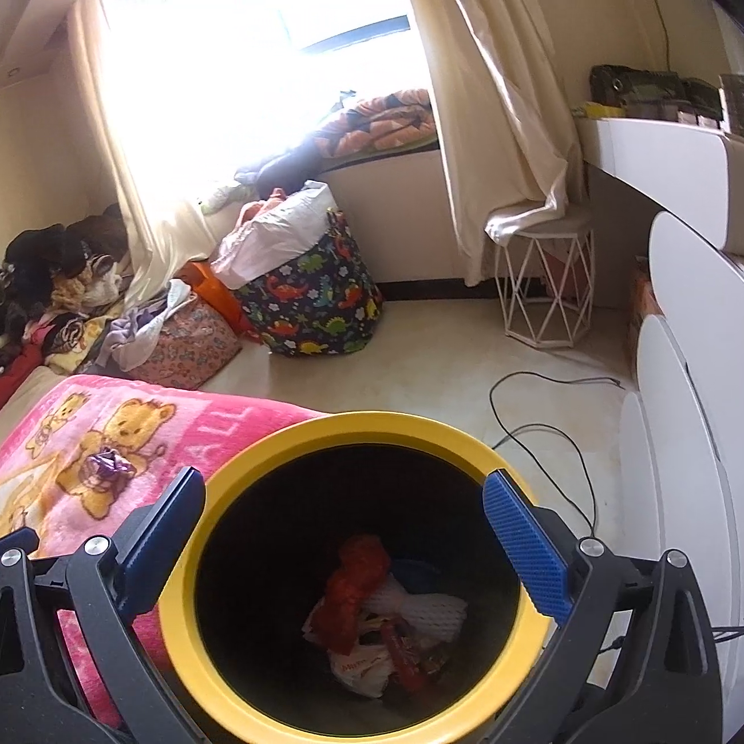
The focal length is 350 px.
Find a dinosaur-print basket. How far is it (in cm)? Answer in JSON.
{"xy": [319, 303], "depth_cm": 120.2}
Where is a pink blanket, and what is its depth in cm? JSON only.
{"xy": [49, 466], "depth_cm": 45.1}
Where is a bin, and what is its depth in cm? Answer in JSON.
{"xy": [402, 479], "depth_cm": 29.4}
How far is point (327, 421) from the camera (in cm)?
29.9
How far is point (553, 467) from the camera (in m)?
0.725
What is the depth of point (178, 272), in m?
1.546
